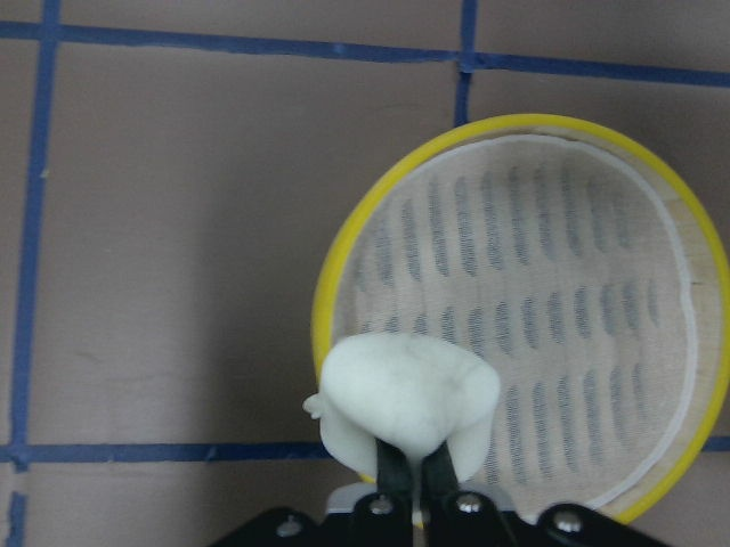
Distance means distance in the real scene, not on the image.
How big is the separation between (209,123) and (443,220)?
0.148m

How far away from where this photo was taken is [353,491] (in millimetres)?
124

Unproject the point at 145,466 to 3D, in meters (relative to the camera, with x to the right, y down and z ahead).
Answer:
(-0.128, 0.110, 0.304)

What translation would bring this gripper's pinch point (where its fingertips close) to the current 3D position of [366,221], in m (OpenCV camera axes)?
(-0.013, -0.085, 0.109)

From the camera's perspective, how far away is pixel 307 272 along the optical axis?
315 millimetres

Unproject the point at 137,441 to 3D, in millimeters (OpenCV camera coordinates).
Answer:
(-132, 95, 304)

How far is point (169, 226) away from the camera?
1.010ft

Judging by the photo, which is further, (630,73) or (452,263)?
(630,73)

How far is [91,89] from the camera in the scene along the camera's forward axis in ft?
0.998

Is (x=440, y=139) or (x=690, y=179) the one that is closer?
(x=440, y=139)

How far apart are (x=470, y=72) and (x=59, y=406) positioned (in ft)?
1.026

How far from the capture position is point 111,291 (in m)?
0.304

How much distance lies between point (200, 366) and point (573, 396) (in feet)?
0.704

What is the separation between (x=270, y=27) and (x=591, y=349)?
26.6cm

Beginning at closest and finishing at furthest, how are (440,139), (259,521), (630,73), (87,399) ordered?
1. (259,521)
2. (440,139)
3. (87,399)
4. (630,73)

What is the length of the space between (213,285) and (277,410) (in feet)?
0.272

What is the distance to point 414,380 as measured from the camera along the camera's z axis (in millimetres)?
151

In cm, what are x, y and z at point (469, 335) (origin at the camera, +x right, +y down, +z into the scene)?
(5.7, 3.4, 29.7)

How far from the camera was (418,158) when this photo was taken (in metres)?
0.277

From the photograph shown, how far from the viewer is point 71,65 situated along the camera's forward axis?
0.995ft

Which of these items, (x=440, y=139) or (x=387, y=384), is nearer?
(x=387, y=384)

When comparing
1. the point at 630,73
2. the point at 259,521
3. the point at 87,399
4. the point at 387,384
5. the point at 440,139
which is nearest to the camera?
the point at 259,521

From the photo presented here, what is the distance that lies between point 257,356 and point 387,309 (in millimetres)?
83

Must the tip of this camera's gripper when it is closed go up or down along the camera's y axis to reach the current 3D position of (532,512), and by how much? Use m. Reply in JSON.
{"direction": "down", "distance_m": 0.071}

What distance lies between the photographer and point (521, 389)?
0.978 feet

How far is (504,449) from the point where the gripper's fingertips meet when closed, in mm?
154

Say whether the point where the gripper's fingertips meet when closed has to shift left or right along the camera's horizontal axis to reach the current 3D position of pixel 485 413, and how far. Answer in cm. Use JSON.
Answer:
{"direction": "right", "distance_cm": 2.2}
